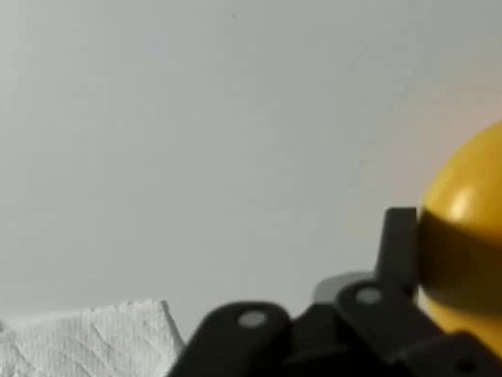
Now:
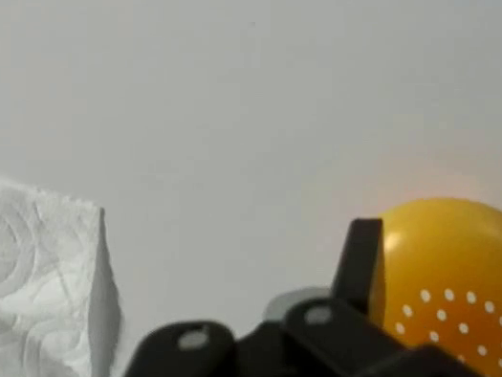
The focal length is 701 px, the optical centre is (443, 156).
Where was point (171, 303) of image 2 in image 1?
out of view
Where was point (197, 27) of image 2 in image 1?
[181, 49]
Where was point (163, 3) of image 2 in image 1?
[137, 39]
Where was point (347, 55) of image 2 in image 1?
[348, 7]
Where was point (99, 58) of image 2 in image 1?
[97, 132]
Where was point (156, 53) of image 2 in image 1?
[151, 98]
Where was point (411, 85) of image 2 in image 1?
[430, 9]
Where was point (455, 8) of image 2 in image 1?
out of view
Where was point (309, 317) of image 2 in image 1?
on the gripper
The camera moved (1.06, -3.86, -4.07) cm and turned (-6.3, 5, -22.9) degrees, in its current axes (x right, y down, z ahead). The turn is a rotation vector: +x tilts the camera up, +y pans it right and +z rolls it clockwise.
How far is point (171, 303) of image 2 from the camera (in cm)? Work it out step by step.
Same point in image 1: out of view, so can't triangulate
Depth by eye ≈ 27.3 cm
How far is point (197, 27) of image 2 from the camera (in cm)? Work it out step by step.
Same point in image 1: (181, 49)
Lens distortion: small
Corrected for the turn = (181, 49) rotated by (6.3, -5, 22.9) degrees = (184, -148)
Parallax in y = -148 - 27 = -175 px
Pixels from centre = -148 - 156 = -304 px
Depth = (focal length × move down - pixels from centre × move ahead) / parallax = (701 × (-3.86) - (-304) × (-4.07)) / (-175) = (-2705.86 - 1237.28) / (-175) = -3943.14 / (-175) = 22.5 cm
